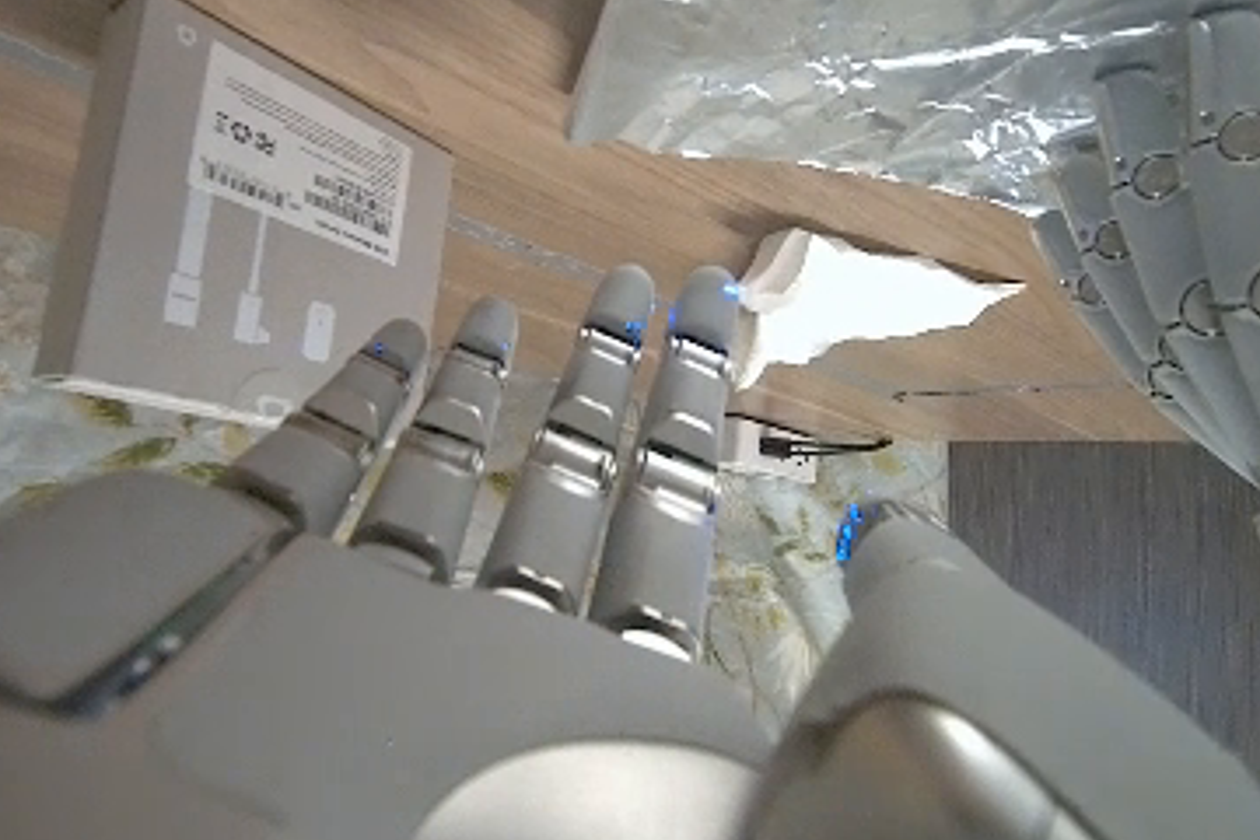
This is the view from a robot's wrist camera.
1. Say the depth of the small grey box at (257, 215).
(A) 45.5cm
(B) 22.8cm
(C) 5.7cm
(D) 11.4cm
(B)
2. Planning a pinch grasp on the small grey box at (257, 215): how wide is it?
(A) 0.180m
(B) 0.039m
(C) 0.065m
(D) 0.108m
(D)
